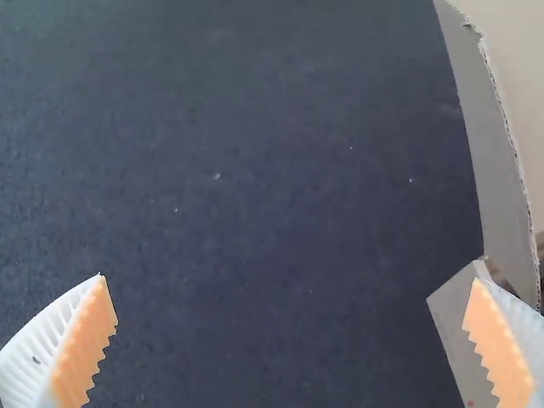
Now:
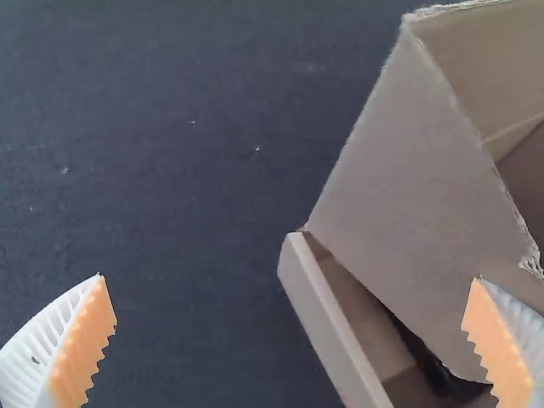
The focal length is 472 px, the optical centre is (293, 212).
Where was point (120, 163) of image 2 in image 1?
[277, 177]
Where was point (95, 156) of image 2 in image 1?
[251, 167]
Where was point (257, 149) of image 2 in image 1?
[410, 180]
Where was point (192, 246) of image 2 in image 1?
[347, 263]
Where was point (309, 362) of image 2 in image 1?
[442, 377]
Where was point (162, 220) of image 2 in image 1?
[320, 237]
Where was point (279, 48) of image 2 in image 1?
[425, 89]
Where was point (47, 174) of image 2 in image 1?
[196, 178]
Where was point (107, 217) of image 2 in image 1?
[263, 227]
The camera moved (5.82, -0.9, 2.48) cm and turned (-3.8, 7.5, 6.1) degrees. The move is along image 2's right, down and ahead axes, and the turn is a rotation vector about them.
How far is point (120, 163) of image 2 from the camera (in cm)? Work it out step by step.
Same point in image 1: (277, 177)
Lens distortion: too large to triangulate
Depth by eye ≈ 29.0 cm
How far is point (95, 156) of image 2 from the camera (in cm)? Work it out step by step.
Same point in image 1: (251, 167)
Lens distortion: too large to triangulate
Depth by eye ≈ 29.0 cm
